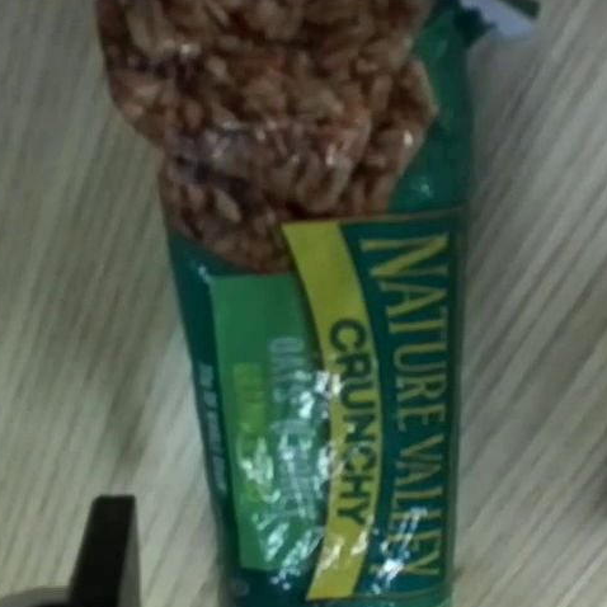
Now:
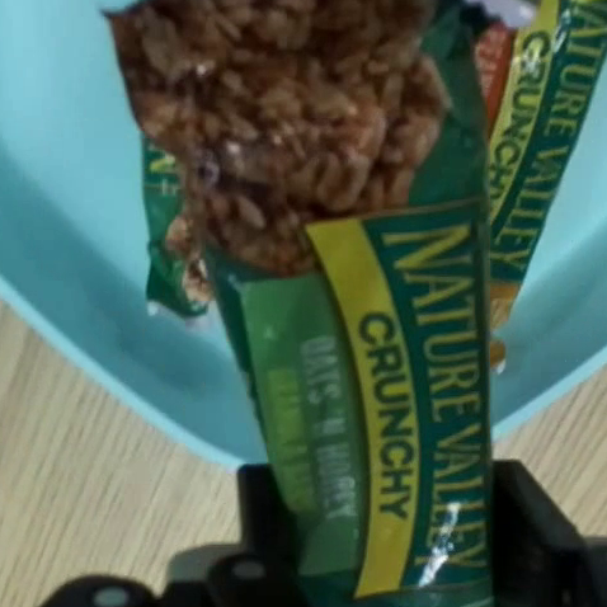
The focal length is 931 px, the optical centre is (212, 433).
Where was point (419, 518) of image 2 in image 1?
moved
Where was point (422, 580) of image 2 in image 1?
moved
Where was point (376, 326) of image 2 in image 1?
moved
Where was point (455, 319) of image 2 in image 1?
moved
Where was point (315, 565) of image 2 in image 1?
moved
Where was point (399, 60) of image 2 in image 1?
moved
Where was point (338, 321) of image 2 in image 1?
moved
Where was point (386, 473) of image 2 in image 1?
moved
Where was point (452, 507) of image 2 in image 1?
moved
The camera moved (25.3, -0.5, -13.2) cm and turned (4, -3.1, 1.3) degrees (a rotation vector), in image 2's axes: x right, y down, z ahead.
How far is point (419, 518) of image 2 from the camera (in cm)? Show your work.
Match in image 1: it moved, so can't triangulate
Depth by eye ≈ 15.3 cm
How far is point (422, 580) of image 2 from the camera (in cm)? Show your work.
Match in image 1: it moved, so can't triangulate
Depth by eye ≈ 15.7 cm
